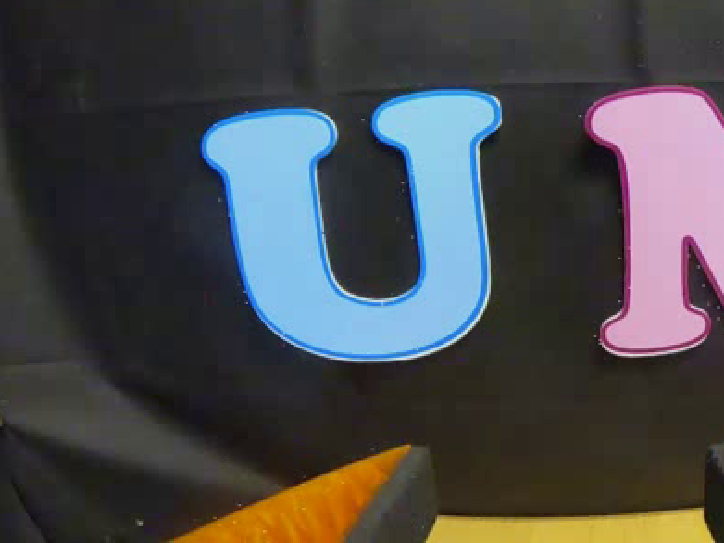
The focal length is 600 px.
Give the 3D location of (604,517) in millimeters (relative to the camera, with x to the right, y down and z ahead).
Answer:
(282, 378, 673)

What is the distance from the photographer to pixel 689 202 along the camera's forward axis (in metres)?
0.485

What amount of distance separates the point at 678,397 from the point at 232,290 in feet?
1.647

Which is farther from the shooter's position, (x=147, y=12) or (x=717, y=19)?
(x=147, y=12)

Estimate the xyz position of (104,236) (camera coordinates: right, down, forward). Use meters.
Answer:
(-0.340, -0.037, 0.726)

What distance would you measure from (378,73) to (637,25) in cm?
26.1

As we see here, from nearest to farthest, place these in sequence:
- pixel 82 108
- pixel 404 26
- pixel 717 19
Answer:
pixel 717 19
pixel 404 26
pixel 82 108

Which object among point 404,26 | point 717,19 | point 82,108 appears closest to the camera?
point 717,19

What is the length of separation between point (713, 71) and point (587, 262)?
24.4cm

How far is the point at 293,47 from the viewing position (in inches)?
23.15

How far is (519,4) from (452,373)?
1.413 ft

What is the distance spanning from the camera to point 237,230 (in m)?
0.641

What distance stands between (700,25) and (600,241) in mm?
261

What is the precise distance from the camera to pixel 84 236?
740 mm

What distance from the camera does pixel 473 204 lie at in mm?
549

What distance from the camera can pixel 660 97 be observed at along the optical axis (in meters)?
0.469

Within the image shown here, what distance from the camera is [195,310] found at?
2.283 ft

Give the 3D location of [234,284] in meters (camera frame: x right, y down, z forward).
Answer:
(-0.147, 0.020, 0.668)

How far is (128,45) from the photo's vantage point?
2.190 ft

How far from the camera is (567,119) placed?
0.509 metres

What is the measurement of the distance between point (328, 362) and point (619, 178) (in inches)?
14.93

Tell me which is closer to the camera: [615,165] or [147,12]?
[615,165]

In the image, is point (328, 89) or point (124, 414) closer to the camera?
point (328, 89)
